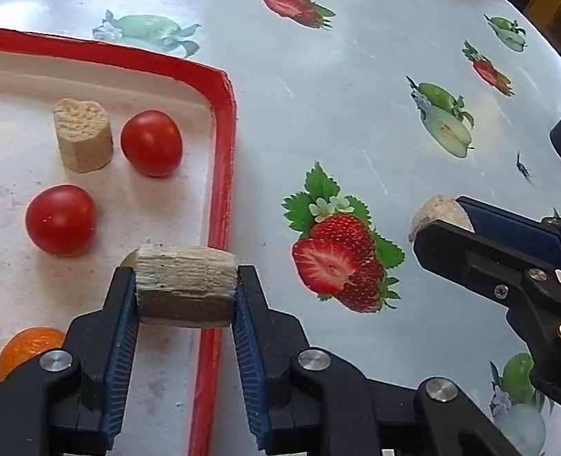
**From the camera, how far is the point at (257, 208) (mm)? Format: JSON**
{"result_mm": 235}

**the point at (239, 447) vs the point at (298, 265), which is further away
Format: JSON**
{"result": "point at (298, 265)"}

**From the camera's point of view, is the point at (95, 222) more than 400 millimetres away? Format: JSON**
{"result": false}

